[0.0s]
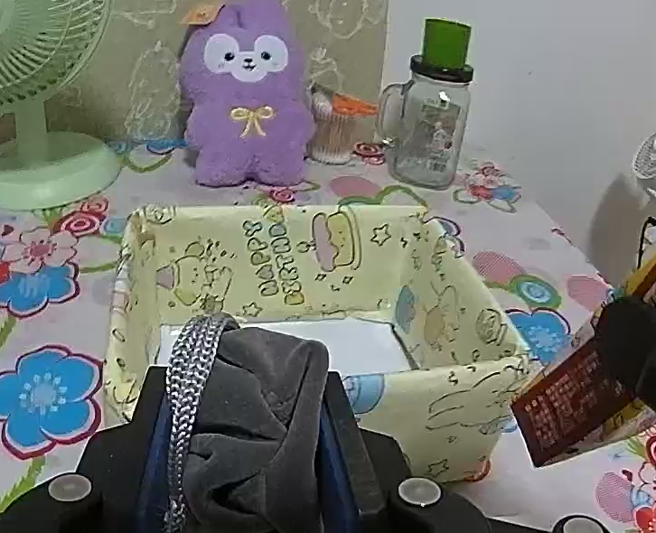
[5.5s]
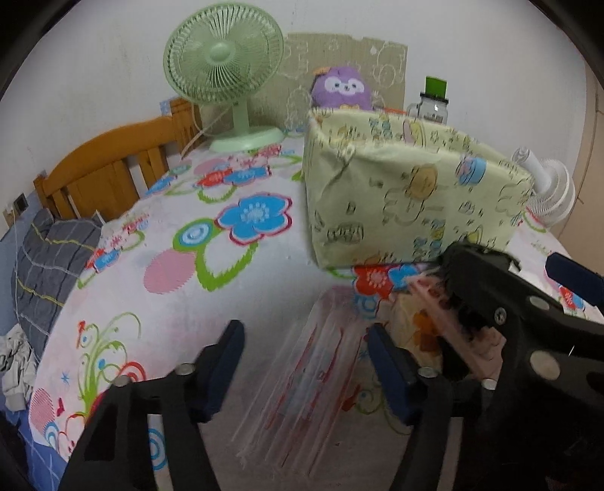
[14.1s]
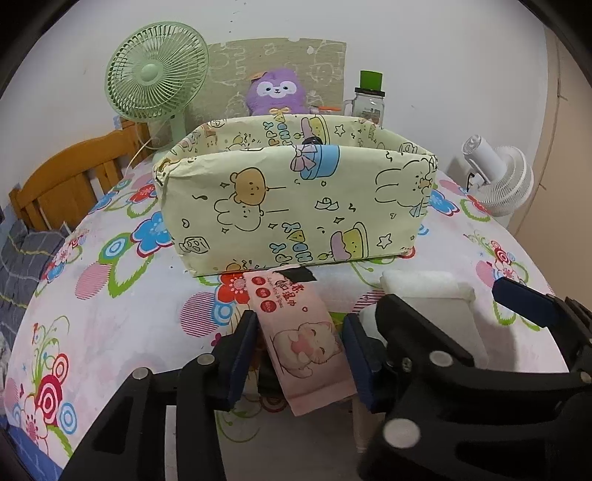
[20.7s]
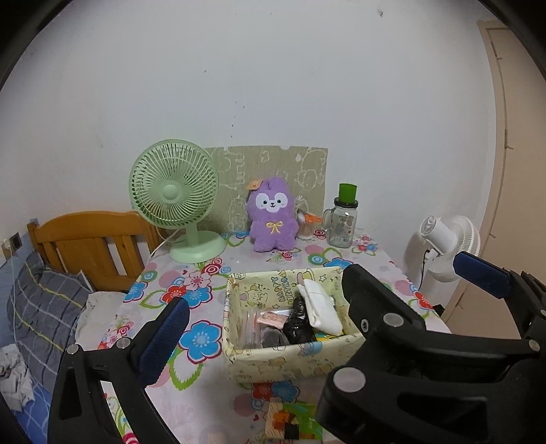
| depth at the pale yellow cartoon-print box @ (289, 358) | 8.5 inches. |
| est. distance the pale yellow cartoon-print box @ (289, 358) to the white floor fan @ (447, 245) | 30.1 inches. |
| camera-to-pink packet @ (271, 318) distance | 12.0 inches. |
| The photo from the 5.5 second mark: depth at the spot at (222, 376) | 3.1 inches. |
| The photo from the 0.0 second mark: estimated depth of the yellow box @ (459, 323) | 12.2 inches. |
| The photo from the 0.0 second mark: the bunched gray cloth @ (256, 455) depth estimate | 3.9 inches. |
